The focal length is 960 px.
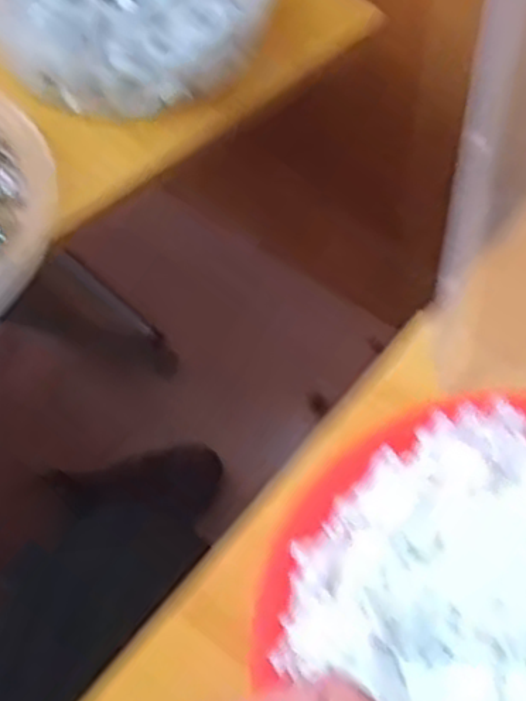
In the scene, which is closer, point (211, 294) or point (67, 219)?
point (67, 219)

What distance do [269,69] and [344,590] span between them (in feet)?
1.19

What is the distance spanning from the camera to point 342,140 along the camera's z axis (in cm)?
123.0

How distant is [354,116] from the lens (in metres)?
1.22

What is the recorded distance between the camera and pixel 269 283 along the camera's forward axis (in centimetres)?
128.1

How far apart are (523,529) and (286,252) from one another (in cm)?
89.4

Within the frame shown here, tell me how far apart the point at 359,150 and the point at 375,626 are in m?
0.93

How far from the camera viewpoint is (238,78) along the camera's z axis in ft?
2.03

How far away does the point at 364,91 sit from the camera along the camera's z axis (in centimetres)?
120.2

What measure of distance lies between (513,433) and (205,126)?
29.0cm

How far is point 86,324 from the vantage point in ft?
3.22

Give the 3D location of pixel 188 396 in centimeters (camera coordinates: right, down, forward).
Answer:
(-9.9, 6.1, 129.6)

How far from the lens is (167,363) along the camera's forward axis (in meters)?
1.07

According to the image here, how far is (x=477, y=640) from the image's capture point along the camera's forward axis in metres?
0.39

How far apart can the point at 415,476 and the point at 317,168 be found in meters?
0.86

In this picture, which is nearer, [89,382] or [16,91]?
[16,91]

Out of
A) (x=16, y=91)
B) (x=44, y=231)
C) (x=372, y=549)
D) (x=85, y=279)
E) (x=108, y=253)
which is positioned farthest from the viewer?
(x=108, y=253)

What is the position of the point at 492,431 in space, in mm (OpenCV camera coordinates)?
(107, 38, 447)

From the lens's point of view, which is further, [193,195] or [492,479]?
[193,195]

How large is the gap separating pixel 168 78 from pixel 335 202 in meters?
0.69

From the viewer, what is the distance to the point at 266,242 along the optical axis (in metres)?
1.26

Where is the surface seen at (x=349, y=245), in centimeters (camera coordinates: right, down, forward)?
(11.7, -14.2, 128.4)

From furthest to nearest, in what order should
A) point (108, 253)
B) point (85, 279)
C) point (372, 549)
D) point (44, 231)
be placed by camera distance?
1. point (108, 253)
2. point (85, 279)
3. point (44, 231)
4. point (372, 549)
